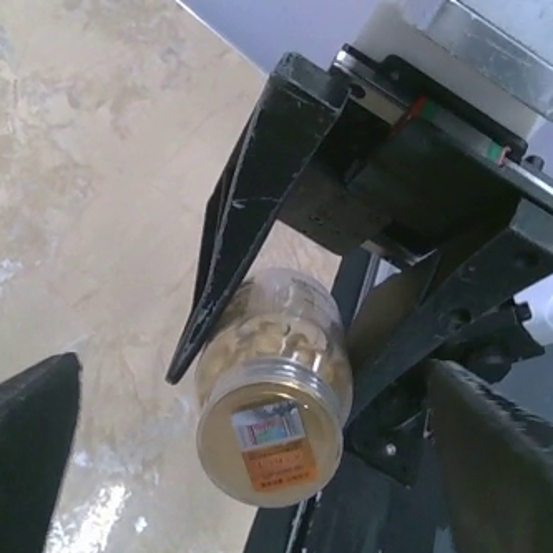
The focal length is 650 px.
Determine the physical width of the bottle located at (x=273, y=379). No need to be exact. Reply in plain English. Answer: 5 centimetres or so.
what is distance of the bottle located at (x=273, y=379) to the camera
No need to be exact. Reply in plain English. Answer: That's 17 centimetres.
